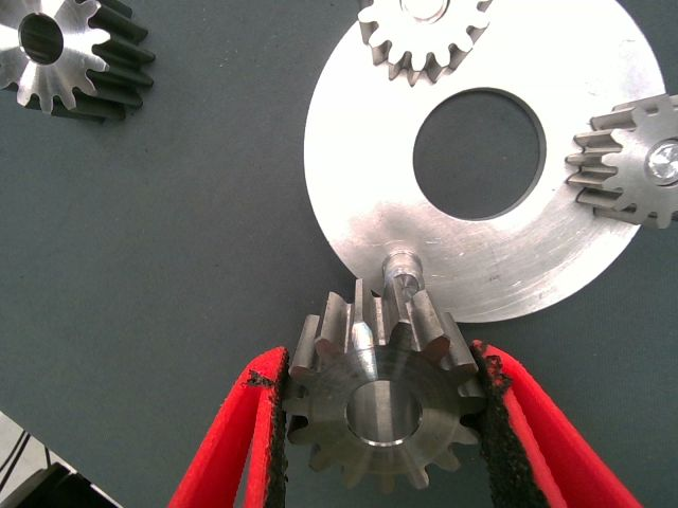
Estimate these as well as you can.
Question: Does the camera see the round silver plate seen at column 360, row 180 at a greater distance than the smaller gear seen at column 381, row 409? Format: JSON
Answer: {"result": true}

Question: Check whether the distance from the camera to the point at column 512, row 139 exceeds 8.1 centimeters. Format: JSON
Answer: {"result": true}

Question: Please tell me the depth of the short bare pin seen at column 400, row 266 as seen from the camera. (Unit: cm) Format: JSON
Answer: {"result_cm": 15.5}

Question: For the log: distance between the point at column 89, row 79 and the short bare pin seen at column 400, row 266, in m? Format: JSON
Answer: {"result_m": 0.131}

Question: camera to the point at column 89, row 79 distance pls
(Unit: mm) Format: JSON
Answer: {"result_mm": 143}

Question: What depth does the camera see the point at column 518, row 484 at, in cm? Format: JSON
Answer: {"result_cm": 6.7}

